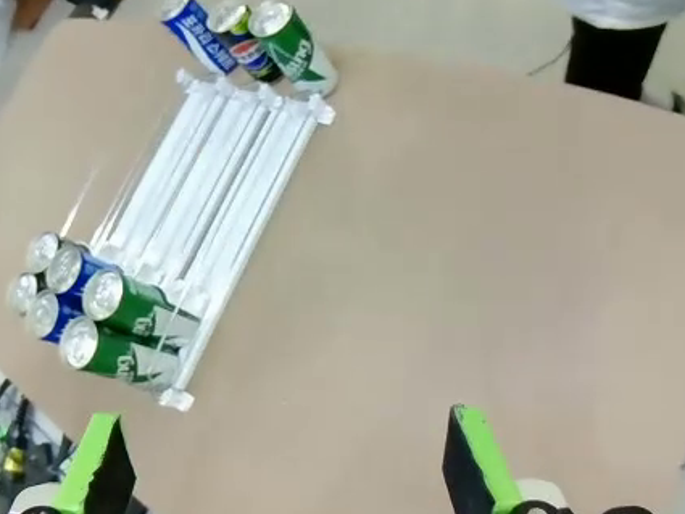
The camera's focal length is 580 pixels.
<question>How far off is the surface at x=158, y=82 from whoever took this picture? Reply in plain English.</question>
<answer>The surface at x=158, y=82 lies at roughly 810 mm from the camera.</answer>
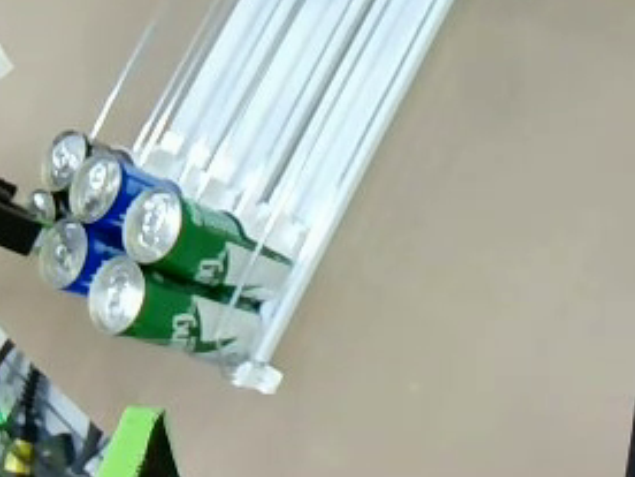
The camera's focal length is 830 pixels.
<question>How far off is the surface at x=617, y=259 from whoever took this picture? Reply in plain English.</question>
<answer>The surface at x=617, y=259 lies at roughly 521 mm from the camera.</answer>
